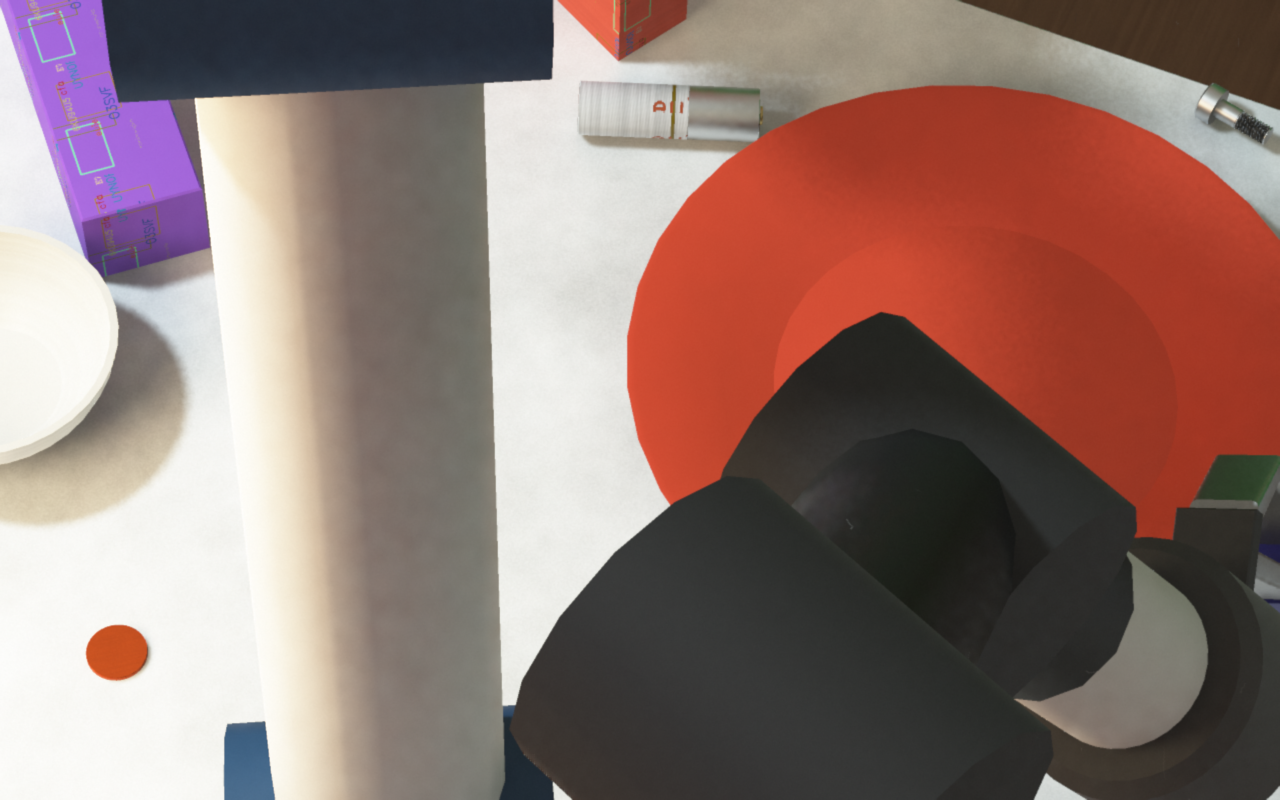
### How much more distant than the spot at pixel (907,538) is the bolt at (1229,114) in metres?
Around 0.67 m.

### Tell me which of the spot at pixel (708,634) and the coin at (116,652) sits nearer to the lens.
The spot at pixel (708,634).

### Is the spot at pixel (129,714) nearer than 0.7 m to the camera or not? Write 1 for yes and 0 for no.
0

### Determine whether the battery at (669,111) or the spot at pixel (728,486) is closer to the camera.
The spot at pixel (728,486).

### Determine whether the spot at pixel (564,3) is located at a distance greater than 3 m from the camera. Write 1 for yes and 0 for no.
0

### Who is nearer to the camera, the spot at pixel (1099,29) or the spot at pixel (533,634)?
The spot at pixel (533,634).

